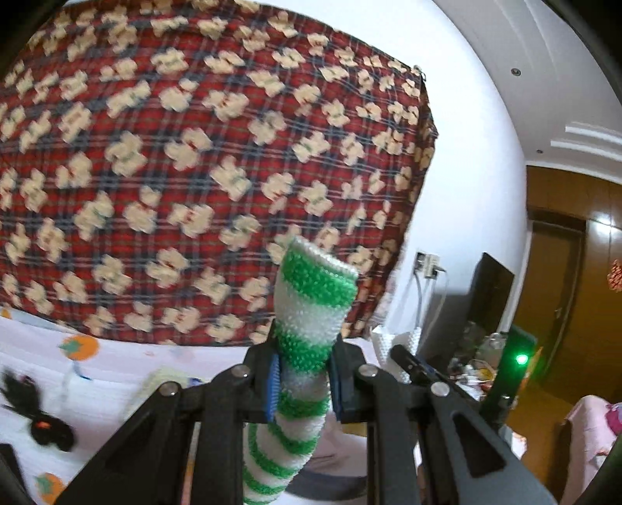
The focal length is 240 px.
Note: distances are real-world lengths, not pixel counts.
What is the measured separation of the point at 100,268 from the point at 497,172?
182.7 cm

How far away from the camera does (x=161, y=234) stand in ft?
1.149

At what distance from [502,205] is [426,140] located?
115.0 centimetres

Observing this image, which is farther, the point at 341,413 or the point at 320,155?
the point at 320,155

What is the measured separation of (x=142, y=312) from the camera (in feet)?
1.215

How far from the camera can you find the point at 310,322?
0.295 ft

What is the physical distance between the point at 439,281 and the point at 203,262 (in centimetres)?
89.5

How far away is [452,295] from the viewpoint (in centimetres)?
98.4

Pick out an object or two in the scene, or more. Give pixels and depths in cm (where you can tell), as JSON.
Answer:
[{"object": "green-and-white striped soft cloth", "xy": [311, 306], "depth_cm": 8.8}, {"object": "dark monitor", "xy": [489, 295], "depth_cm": 85.5}, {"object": "black fuzzy soft toy", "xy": [42, 418]}]

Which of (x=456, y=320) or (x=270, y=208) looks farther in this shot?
(x=456, y=320)

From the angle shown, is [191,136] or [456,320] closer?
[191,136]

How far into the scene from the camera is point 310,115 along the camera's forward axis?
43.2cm

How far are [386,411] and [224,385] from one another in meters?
0.053

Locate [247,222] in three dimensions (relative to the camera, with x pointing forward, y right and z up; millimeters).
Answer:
(418, -103, 80)

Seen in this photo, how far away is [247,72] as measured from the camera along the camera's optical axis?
33.5 centimetres

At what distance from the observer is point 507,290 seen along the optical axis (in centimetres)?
102.7

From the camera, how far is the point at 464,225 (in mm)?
910

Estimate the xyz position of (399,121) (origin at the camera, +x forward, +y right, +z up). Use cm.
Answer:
(56.4, 28.1, 42.5)
